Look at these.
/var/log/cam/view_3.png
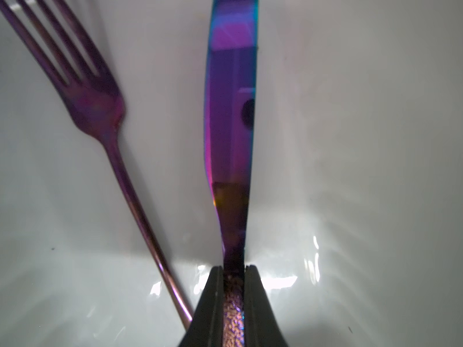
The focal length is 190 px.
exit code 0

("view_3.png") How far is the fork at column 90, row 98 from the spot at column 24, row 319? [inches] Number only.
3.6
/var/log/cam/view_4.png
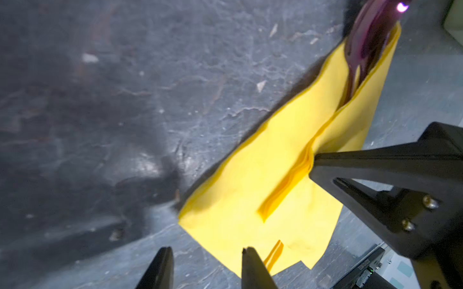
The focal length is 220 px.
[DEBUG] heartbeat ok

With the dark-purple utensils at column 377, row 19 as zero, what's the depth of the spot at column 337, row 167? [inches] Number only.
1.0
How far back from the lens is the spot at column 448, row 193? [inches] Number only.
5.2
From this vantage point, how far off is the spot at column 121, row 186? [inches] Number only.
3.3
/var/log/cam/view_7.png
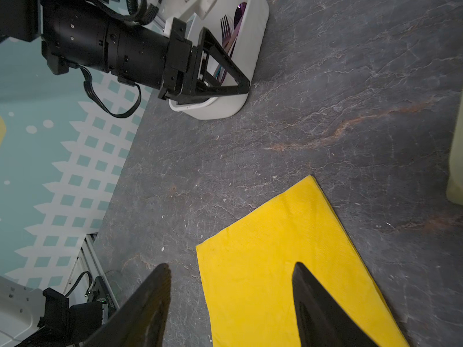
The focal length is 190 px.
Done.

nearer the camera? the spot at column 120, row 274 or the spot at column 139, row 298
spot at column 139, row 298
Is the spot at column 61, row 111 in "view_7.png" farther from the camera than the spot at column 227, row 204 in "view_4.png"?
Yes.
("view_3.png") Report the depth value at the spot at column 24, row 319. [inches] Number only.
3.4
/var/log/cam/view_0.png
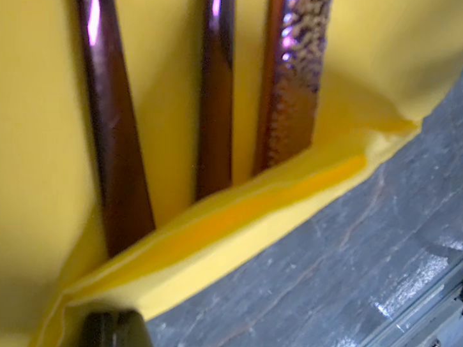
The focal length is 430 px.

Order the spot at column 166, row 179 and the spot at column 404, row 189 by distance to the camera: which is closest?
spot at column 166, row 179
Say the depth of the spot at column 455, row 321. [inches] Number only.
13.7
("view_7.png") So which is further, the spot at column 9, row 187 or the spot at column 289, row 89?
spot at column 9, row 187
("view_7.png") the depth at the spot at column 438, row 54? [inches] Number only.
7.1
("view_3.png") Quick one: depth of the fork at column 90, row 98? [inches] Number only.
3.2
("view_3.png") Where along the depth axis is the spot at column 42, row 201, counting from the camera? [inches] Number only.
3.5
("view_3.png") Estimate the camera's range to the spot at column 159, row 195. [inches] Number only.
3.7
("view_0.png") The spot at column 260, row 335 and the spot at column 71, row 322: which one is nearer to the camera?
spot at column 71, row 322
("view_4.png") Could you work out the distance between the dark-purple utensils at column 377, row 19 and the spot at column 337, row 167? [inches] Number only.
3.4
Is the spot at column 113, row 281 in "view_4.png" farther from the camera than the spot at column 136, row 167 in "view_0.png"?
Yes.
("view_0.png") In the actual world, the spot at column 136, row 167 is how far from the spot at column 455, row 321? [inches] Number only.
12.8
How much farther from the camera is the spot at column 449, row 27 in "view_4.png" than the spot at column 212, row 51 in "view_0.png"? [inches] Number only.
6.2
